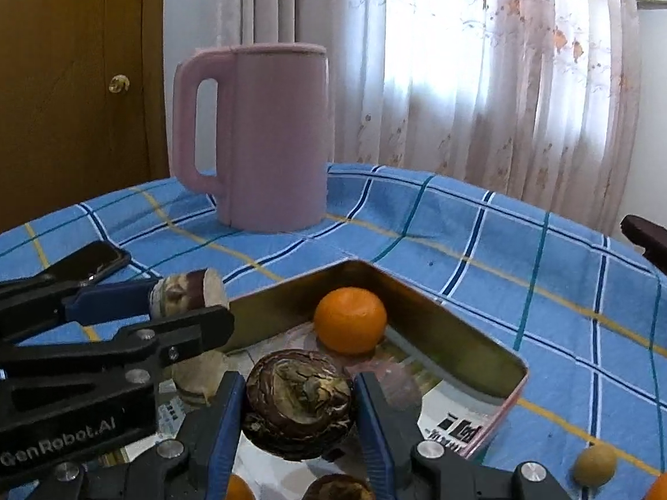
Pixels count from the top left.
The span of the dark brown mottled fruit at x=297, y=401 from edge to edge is 3.4 cm.
